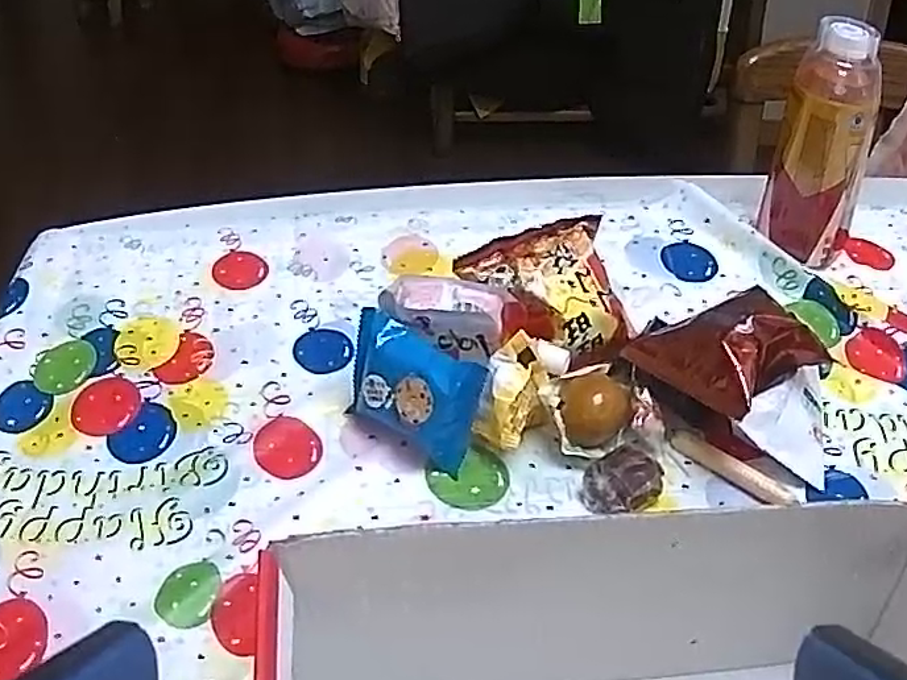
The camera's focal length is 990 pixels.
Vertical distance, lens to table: 39 cm
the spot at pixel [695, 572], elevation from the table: 7 cm
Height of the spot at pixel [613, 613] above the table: 5 cm
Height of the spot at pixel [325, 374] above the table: 0 cm
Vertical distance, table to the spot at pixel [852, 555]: 7 cm
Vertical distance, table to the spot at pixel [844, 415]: 0 cm
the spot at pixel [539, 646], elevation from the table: 3 cm
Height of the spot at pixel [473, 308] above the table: 6 cm
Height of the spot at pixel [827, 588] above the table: 5 cm
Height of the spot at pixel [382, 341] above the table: 5 cm
